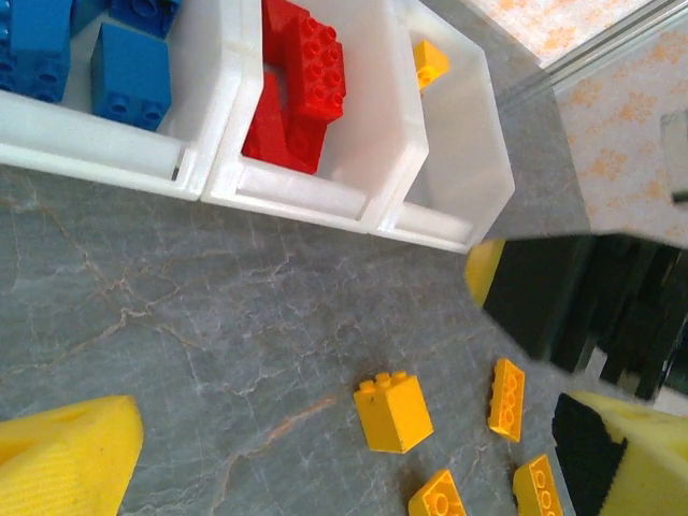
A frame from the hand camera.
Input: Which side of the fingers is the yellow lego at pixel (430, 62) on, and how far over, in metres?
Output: 0.07 to the right
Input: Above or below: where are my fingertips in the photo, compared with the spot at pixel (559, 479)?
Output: Above
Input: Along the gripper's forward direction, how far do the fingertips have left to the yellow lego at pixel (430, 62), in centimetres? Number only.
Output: 30
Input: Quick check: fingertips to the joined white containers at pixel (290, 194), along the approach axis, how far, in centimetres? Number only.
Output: 17
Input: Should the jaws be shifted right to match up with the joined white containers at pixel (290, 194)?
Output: Nope
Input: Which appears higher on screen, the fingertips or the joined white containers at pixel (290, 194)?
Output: The joined white containers at pixel (290, 194)
